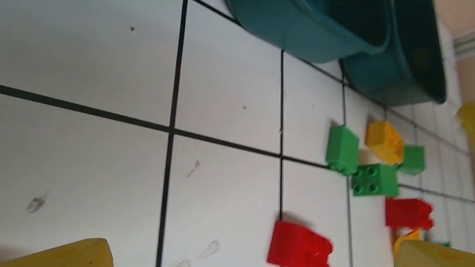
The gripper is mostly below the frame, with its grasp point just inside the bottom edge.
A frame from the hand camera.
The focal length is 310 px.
Q1. Suppose you drive the end effector forward by 40cm. Would you still come up short of the green lego seen at (373, 179)? Yes or no?
A1. No.

Q2. In this image, is the red lego seen at (299, 249) less than 8.6cm from the tips of the fingers? Yes or no?
A2. No.

Q3. Say whether the arm needs to shift left or right to align with the green lego seen at (373, 179).
A3. Right for the green lego seen at (373, 179).

Q4. How far do I shift left or right to line up with the yellow lego seen at (384, 140)?
A4. Probably 14.6cm to the right.

Q5. Still short of the yellow lego seen at (384, 140) after the jaws advance 60cm straight ahead? Yes or no?
A5. No.

